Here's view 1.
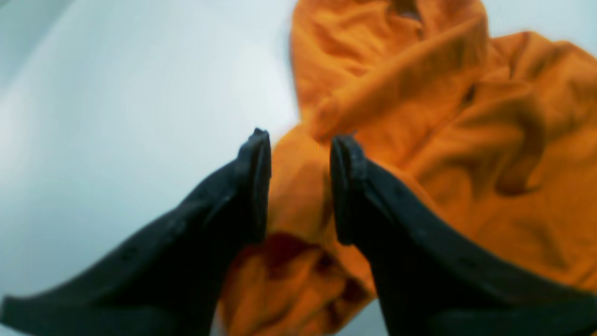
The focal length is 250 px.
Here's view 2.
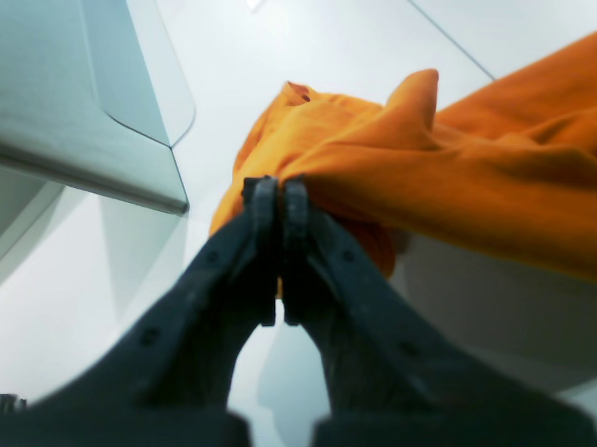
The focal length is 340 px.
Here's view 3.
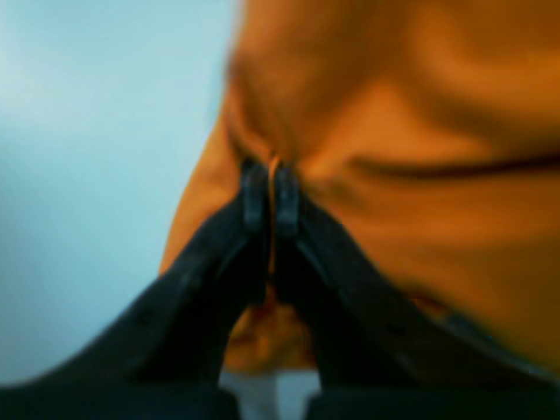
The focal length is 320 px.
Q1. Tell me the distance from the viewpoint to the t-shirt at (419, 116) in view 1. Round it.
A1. 20cm, roughly.

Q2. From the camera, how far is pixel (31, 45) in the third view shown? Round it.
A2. About 16cm.

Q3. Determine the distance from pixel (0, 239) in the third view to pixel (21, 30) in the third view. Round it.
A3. About 12cm.

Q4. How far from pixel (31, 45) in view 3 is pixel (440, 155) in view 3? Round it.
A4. approx 20cm

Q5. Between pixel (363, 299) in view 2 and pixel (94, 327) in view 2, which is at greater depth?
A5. I think pixel (94, 327) in view 2.

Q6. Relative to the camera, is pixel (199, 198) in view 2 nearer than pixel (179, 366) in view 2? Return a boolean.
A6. False

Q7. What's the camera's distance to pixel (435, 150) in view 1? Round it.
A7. Somewhere near 18cm.

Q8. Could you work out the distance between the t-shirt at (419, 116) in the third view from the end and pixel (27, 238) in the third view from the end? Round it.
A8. Estimated: 31cm.

